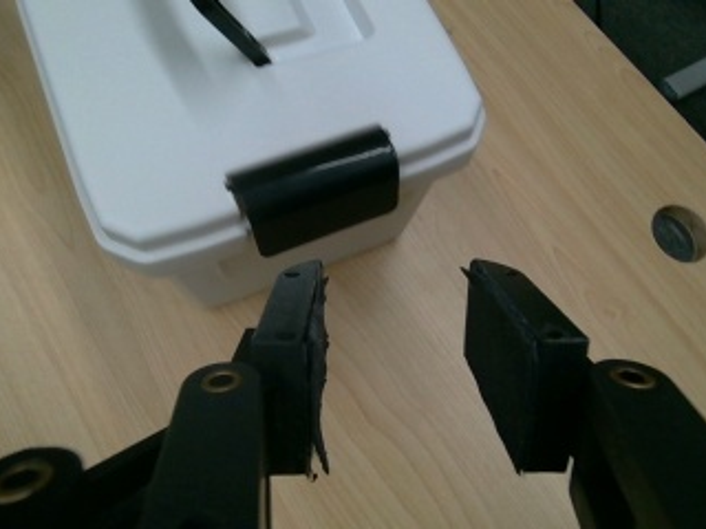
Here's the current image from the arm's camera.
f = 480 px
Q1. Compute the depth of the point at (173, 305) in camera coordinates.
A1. ~31.4 centimetres

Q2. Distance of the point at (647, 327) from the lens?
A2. ~34.4 centimetres

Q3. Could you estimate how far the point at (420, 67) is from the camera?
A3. ~21.8 centimetres

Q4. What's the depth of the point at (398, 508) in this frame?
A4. ~28.9 centimetres

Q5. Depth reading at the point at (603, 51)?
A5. ~42.0 centimetres

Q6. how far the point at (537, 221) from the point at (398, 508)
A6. ~22.4 centimetres

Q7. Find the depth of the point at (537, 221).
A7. ~36.2 centimetres

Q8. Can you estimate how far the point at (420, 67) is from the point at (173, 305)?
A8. ~21.2 centimetres

